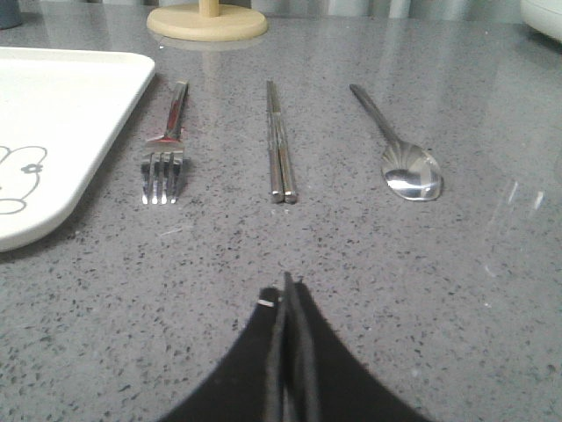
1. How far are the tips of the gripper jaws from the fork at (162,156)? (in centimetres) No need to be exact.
Approx. 16 centimetres
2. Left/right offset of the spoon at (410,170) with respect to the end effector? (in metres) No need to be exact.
Right 0.08 metres
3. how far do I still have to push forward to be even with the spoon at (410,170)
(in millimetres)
Approx. 165 millimetres
